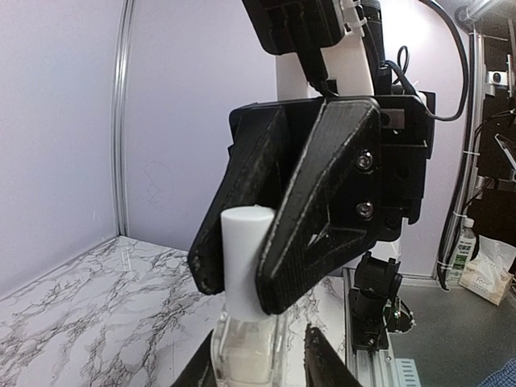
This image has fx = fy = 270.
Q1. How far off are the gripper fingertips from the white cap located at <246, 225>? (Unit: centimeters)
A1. 5.1

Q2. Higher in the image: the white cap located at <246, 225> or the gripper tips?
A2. the white cap located at <246, 225>

